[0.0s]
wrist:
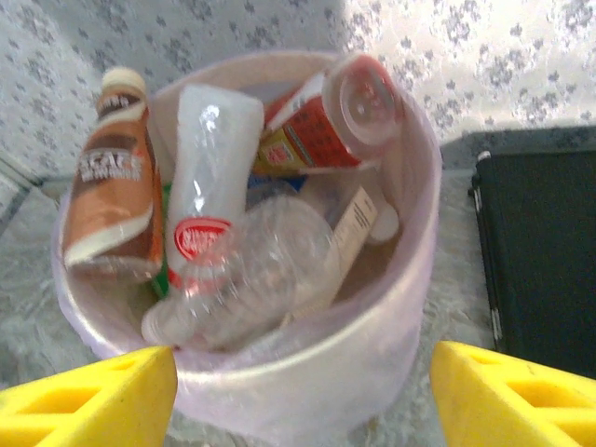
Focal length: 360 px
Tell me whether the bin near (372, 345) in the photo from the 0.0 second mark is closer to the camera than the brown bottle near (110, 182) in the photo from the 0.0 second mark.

Yes.

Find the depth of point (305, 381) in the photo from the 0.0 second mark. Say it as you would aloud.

Nineteen centimetres.

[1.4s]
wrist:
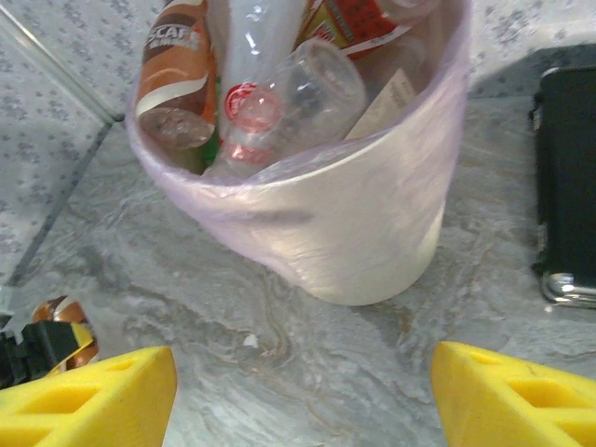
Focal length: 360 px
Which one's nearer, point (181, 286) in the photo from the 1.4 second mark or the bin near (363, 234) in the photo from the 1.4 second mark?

The bin near (363, 234) in the photo from the 1.4 second mark.

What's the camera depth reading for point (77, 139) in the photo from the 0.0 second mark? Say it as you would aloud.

Sixty-six centimetres.

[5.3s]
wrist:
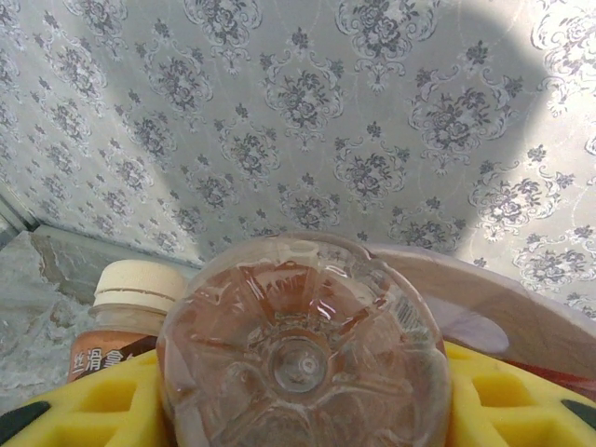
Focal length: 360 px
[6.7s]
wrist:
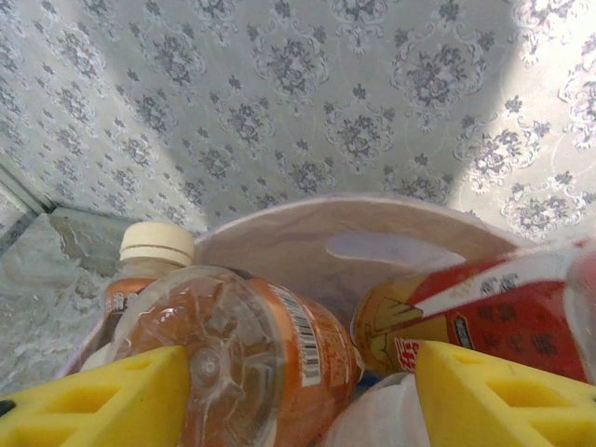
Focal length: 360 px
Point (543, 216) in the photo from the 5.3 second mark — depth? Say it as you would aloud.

Twenty-nine centimetres.

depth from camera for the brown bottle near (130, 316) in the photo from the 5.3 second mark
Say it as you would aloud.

Thirteen centimetres.

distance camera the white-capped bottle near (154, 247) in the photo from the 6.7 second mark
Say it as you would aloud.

Fifteen centimetres.

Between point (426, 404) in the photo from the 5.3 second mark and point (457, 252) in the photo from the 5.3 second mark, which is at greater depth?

Point (457, 252) in the photo from the 5.3 second mark.

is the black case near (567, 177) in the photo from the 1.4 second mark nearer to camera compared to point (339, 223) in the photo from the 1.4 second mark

No.

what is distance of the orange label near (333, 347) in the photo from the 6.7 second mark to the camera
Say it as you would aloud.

Thirteen centimetres.

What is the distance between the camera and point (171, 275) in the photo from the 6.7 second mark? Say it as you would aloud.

Twelve centimetres.

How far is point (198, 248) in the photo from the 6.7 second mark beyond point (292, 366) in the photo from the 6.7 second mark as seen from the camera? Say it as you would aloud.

Nine centimetres.

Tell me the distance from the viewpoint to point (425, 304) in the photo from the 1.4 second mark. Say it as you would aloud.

Forty-three centimetres.

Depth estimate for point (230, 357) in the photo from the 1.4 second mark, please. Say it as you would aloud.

Forty-eight centimetres.

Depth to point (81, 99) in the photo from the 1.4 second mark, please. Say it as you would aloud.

Eighty-two centimetres.

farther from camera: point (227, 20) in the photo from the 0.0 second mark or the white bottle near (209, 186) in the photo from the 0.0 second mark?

Point (227, 20) in the photo from the 0.0 second mark.

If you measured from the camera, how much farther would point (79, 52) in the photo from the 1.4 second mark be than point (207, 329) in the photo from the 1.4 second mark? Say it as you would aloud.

Twenty-one centimetres.

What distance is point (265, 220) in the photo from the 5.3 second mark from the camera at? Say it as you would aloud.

Forty-two centimetres.

